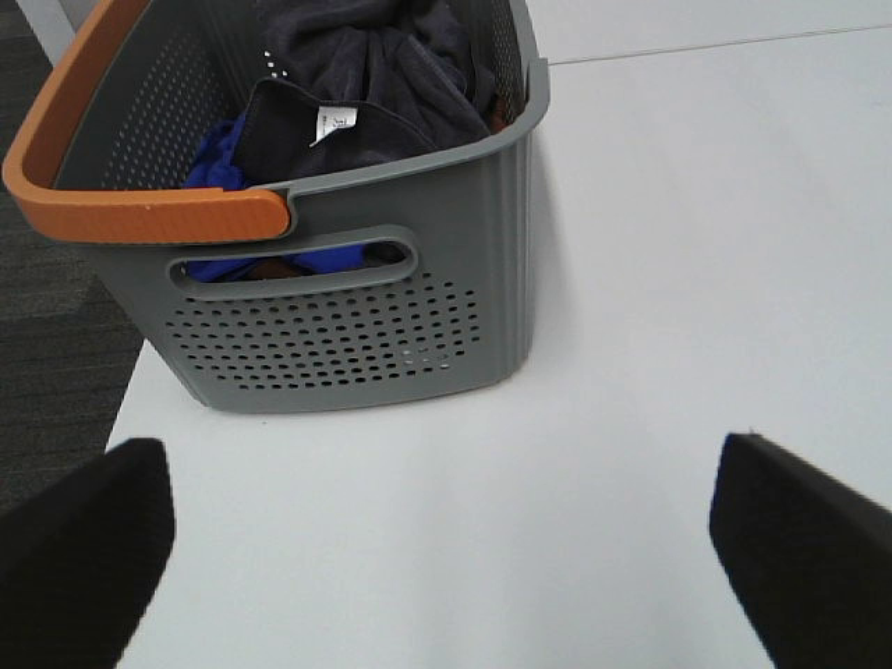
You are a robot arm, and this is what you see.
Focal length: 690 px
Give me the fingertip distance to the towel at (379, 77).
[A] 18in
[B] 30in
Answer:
A
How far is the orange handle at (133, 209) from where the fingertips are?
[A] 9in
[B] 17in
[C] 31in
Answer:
A
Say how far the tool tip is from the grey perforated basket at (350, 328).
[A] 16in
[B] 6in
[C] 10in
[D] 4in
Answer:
C
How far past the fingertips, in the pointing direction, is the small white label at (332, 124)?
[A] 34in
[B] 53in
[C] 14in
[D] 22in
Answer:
C
